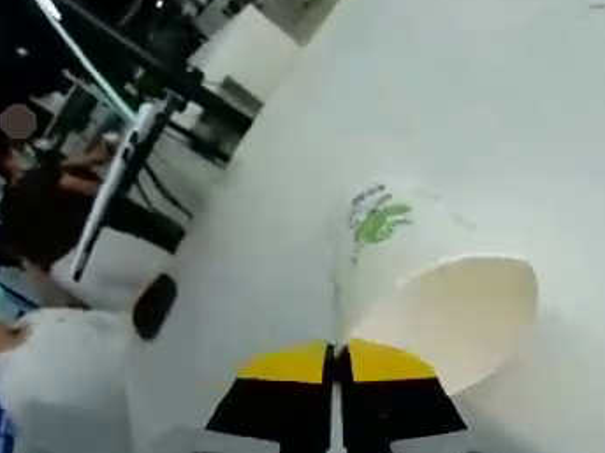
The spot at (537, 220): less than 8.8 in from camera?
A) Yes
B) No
A
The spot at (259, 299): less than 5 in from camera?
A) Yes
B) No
B
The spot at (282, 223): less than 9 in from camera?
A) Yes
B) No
B
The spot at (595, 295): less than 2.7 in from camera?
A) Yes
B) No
B
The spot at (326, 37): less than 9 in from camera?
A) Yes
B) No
B
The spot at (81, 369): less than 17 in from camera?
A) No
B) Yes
A
